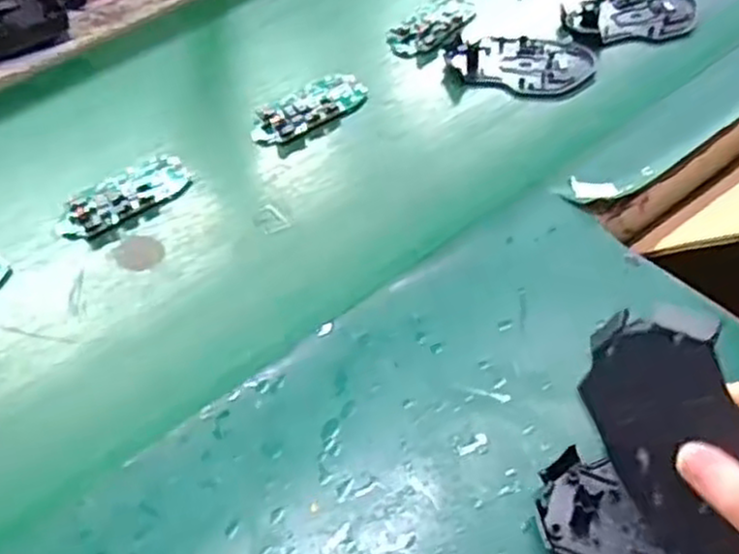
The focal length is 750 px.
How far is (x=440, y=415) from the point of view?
1.342 feet

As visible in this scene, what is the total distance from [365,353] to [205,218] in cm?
16.6

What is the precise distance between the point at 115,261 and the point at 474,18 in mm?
378

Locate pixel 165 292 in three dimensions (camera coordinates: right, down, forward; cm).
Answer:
(-13.0, 1.0, 47.4)

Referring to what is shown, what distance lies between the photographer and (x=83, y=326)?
0.462 m

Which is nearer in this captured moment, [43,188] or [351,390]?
[351,390]

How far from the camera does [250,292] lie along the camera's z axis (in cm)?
46.2

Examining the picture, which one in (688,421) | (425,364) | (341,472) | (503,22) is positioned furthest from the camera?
(503,22)

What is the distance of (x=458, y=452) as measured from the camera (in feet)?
1.293

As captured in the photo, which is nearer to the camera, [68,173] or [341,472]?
[341,472]

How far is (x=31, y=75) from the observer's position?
67.2 cm

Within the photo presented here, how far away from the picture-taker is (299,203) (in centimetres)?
52.5

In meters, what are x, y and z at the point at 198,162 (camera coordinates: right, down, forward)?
(-0.132, -0.088, 0.573)

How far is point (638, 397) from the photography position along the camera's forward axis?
34.5cm

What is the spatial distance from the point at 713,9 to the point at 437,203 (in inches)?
13.32

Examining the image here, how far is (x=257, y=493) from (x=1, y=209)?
34.6cm

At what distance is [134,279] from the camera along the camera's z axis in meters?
0.488

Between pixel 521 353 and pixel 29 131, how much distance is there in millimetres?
464

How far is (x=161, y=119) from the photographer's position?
65.9 centimetres

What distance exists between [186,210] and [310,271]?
0.394ft

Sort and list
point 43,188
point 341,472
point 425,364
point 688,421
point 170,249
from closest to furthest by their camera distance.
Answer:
point 688,421, point 341,472, point 425,364, point 170,249, point 43,188

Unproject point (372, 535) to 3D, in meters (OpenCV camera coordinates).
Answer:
(0.001, 0.126, 0.368)

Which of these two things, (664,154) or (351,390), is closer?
(351,390)
